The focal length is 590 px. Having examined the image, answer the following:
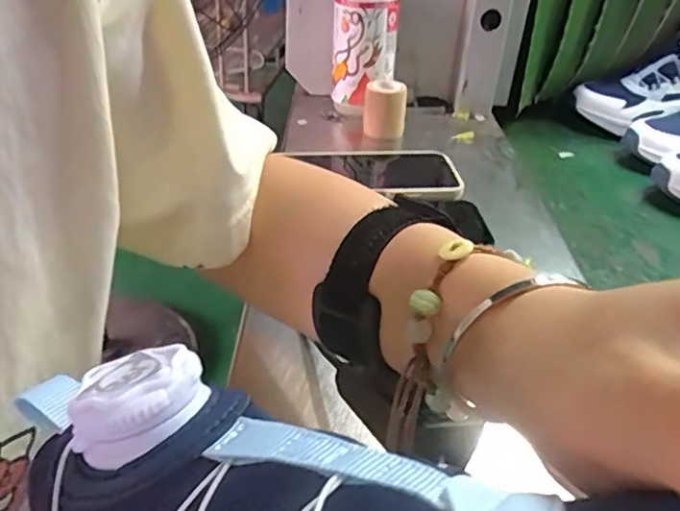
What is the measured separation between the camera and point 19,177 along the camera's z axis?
19.8 cm

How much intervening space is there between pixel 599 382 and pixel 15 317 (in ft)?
0.62

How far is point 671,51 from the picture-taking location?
680 mm

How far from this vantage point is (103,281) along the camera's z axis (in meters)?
0.23

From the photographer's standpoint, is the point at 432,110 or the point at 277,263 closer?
the point at 277,263

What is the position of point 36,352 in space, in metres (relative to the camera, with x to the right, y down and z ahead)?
(-0.110, 0.035, 0.215)

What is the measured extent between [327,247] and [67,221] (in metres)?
0.09

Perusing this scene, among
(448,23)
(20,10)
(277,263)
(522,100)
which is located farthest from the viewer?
(522,100)

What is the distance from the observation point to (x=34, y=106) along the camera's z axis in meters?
0.20

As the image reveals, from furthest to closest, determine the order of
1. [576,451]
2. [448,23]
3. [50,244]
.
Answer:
[448,23] > [50,244] > [576,451]

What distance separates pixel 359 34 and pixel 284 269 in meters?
0.43

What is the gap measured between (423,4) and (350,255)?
1.676ft

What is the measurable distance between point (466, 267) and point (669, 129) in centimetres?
57.6

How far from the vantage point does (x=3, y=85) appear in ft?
0.62

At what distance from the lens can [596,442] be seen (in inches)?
3.98

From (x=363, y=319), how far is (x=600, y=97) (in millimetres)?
607

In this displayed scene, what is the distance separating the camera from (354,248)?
223 mm

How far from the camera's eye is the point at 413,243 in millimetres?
207

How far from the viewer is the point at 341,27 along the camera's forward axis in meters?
0.61

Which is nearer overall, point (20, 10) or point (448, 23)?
point (20, 10)

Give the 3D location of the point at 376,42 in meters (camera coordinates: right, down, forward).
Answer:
(0.037, -0.218, 0.609)

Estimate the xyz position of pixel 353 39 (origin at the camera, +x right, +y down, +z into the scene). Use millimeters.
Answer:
(14, -220, 608)

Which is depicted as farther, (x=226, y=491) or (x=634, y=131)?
(x=634, y=131)
